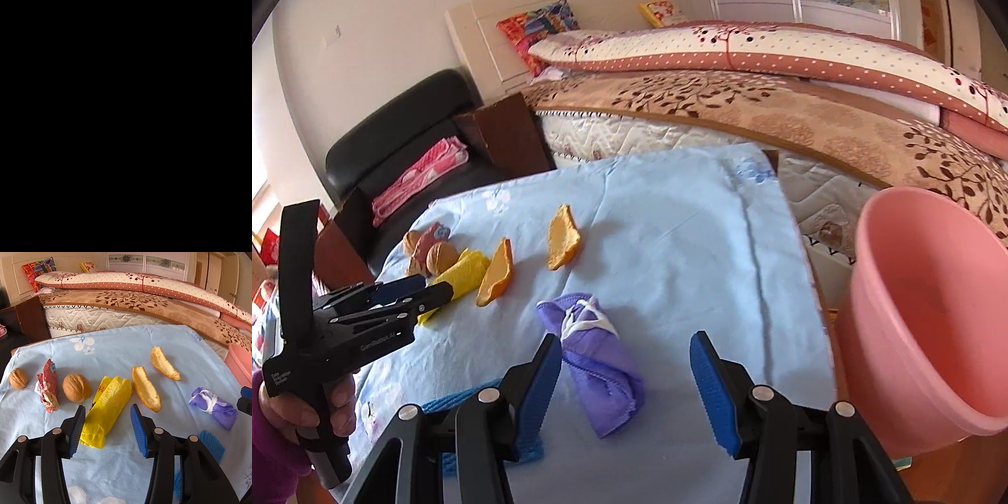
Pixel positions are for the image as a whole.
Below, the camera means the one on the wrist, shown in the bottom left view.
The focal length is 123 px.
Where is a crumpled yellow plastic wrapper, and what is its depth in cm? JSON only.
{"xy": [107, 406], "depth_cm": 12.9}
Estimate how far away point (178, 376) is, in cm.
16.7
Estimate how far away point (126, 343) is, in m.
0.238
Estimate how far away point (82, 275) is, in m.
0.644
